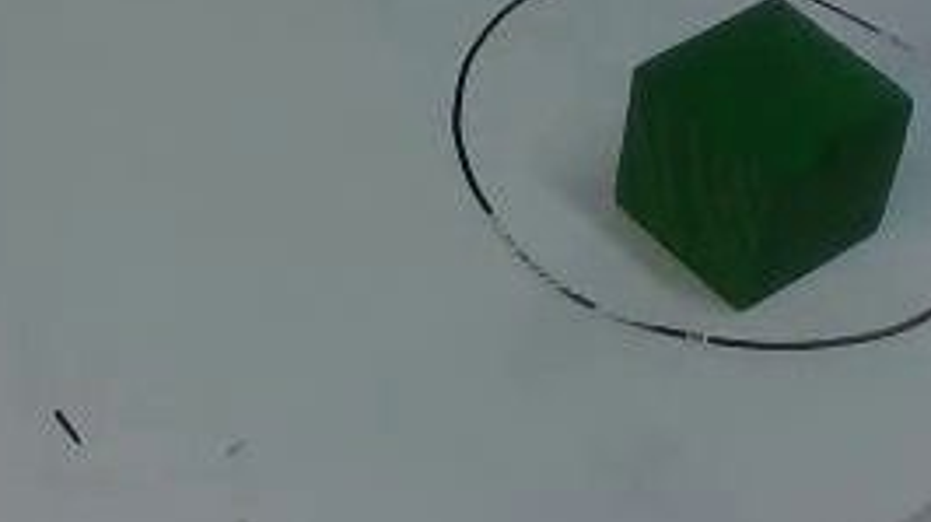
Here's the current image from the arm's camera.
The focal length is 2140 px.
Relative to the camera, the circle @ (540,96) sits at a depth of 23.2 inches.
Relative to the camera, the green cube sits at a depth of 19.8 inches.
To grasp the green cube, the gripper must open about 2.8 inches.
